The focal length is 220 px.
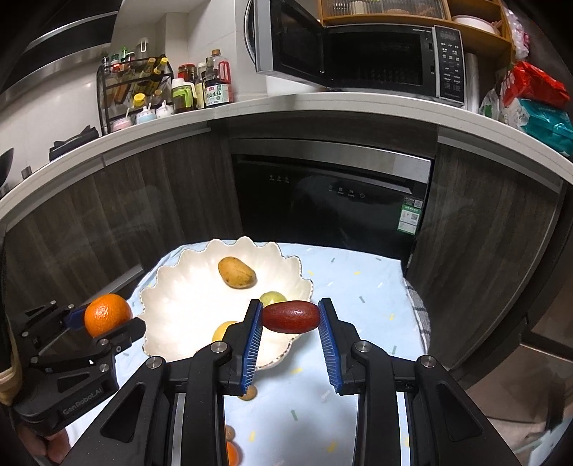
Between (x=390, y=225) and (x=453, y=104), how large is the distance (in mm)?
391

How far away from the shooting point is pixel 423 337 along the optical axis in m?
0.28

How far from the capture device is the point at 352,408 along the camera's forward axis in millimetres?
215

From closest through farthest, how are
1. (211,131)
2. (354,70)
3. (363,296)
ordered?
(363,296), (354,70), (211,131)

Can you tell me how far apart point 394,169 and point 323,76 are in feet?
1.20

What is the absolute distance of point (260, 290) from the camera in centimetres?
39.2

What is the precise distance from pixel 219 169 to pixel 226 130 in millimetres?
137

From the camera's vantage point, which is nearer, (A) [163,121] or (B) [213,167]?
(A) [163,121]

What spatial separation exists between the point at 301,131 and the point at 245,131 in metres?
0.20

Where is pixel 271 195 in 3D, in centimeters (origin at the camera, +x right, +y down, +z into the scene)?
(-5.3, -15.6, 65.1)

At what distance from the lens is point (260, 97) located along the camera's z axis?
746mm

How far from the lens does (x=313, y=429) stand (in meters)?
0.20

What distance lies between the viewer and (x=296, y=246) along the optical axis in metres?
0.51

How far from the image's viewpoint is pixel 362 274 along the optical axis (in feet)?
1.36

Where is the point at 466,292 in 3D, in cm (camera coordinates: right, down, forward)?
(43.1, 11.1, 40.5)

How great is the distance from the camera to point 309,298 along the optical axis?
303 millimetres

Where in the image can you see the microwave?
[376, 61]

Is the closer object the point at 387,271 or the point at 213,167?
the point at 387,271
